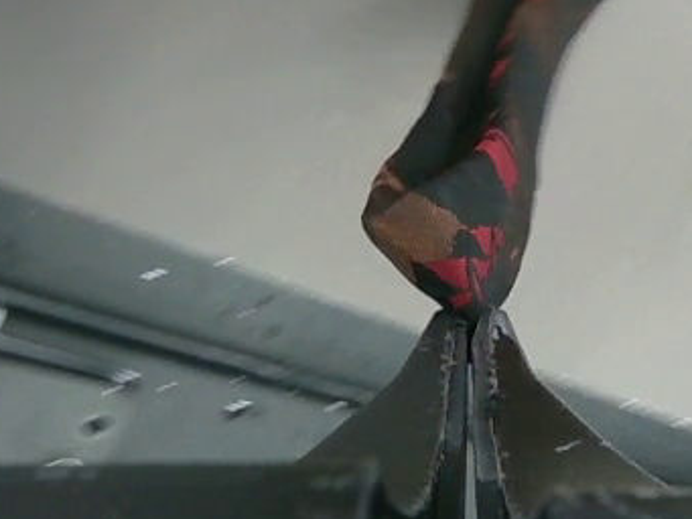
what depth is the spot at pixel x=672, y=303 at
From the lens, the spot at pixel x=672, y=303 is about 0.382m away.

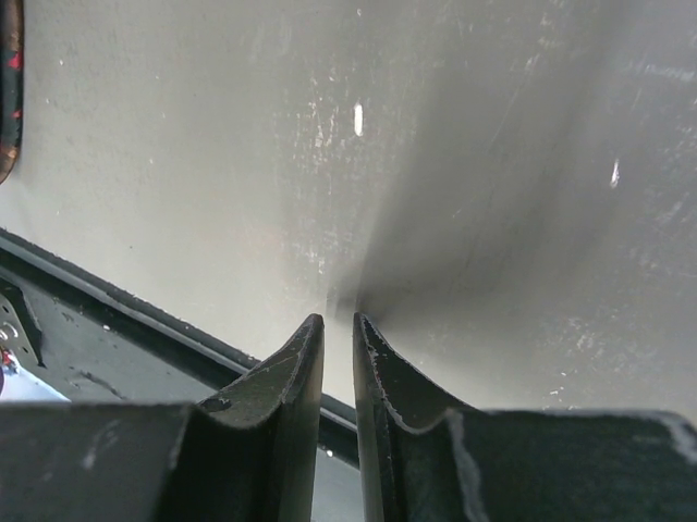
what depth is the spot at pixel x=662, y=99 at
From the lens, the spot at pixel x=662, y=99 is about 0.082m away.

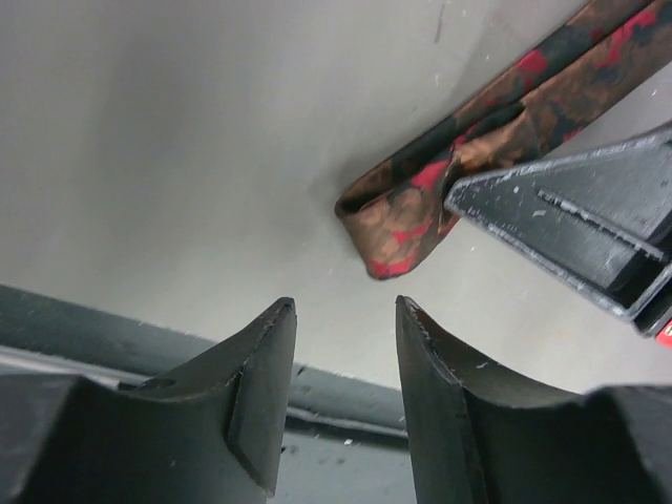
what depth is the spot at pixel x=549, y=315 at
From the lens, the spot at pixel x=549, y=315 is about 0.259m away.

